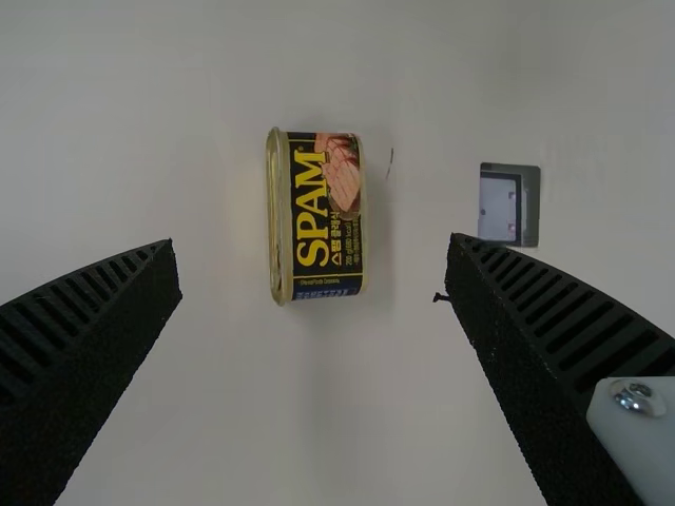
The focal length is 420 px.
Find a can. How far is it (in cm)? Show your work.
Position in the image: (317, 221)
Edge pixels: (314, 133), (320, 297)
Apparent span = √((320 − 314)² + (297 − 133)²) = 164 px
Actual span ≈ 9.2 cm
Distance = focal length × actual span / apparent span = 420 × 9.2 / 164 = 23.6 cm
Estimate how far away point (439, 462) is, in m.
0.305
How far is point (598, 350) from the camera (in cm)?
7.2
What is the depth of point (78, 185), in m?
0.251
